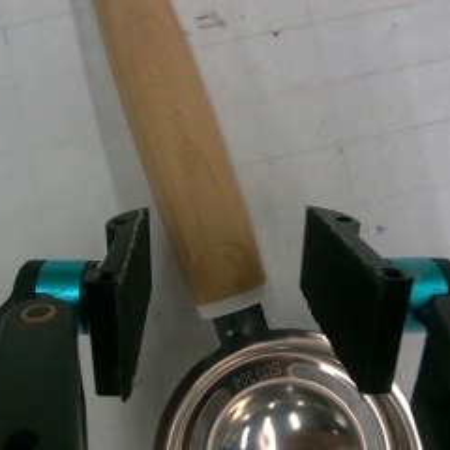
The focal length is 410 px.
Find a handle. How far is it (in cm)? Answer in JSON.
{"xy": [182, 141], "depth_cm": 10.7}
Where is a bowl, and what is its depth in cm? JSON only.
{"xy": [276, 413], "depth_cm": 9.9}
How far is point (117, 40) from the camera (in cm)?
11.2
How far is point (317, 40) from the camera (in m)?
0.13
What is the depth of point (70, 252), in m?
0.12
